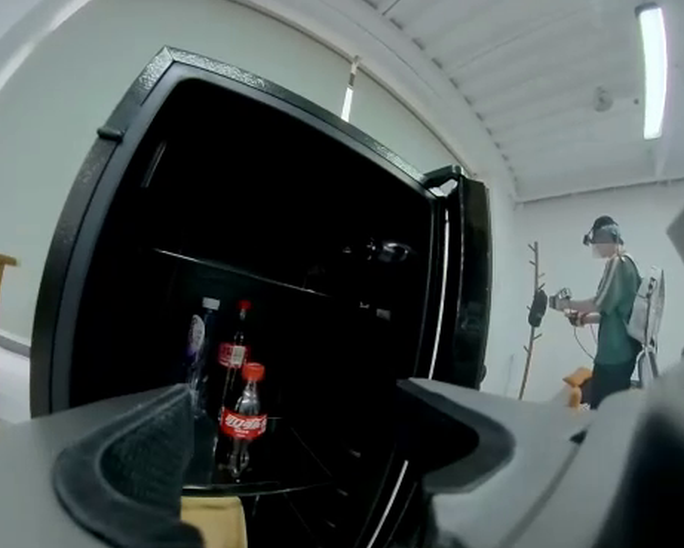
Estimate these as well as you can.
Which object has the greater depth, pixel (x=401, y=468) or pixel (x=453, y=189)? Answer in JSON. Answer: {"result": "pixel (x=453, y=189)"}
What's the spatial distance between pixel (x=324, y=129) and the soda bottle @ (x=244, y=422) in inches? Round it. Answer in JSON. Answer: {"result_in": 14}
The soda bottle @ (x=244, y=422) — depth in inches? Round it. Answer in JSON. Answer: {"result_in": 9}
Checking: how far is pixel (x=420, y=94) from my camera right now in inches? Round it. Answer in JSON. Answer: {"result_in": 64}
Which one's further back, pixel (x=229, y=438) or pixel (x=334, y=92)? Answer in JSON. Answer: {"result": "pixel (x=334, y=92)"}
